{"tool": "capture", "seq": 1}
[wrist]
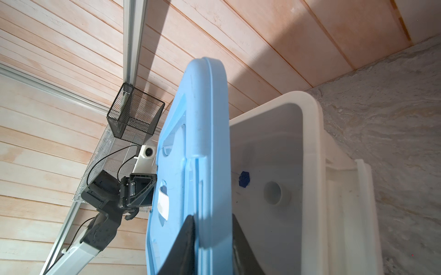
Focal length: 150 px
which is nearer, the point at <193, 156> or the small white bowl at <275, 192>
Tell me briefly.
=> That would be the point at <193, 156>.
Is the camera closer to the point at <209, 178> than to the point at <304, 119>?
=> Yes.
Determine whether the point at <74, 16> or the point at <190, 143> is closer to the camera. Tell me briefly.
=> The point at <190, 143> is closer.
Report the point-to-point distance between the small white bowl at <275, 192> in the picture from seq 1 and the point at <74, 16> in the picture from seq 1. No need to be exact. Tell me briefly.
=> Roughly 577 millimeters.
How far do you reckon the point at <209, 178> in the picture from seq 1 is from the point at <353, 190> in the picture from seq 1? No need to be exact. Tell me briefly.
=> Around 118 millimeters, point to point.
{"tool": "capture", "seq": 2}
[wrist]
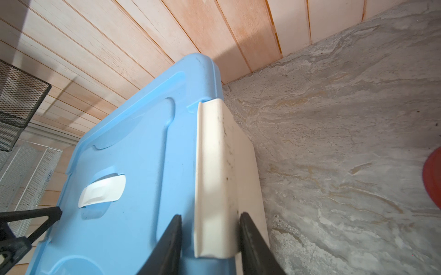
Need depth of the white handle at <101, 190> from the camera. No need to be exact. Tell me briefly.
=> 182 millimeters.
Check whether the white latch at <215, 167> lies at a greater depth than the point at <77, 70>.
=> No.
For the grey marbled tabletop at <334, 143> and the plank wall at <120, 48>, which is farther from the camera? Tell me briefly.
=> The plank wall.
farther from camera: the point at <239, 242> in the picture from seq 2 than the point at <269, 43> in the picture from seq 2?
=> No.
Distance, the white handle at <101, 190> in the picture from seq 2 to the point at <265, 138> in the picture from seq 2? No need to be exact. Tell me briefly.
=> Estimated: 251 millimeters.
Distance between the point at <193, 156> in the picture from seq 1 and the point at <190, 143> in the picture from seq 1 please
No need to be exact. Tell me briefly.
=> The distance is about 7 millimeters.
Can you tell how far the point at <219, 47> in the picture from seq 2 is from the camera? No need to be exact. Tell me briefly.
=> That's 307 millimeters.
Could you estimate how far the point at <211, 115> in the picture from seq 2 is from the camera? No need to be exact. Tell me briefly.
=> About 115 millimeters.
